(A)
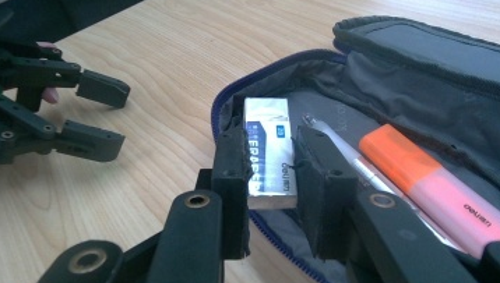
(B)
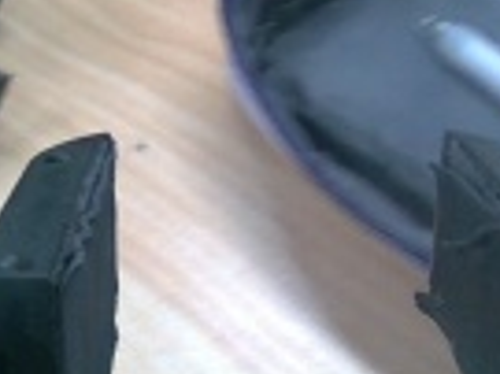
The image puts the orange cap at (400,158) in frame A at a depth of 17.1 centimetres.
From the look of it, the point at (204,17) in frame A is 36.9 centimetres from the camera.
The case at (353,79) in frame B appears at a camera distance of 23.8 centimetres.
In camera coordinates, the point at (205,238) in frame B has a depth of 22.3 centimetres.
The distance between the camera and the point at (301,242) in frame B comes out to 21.8 centimetres.
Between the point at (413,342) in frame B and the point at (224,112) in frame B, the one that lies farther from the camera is the point at (224,112) in frame B.
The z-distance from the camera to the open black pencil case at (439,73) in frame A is 18.8 centimetres.
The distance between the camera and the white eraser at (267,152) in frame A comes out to 9.2 centimetres.
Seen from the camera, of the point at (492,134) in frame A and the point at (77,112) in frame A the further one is the point at (77,112) in frame A.
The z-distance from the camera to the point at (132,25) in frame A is 38.5 centimetres.
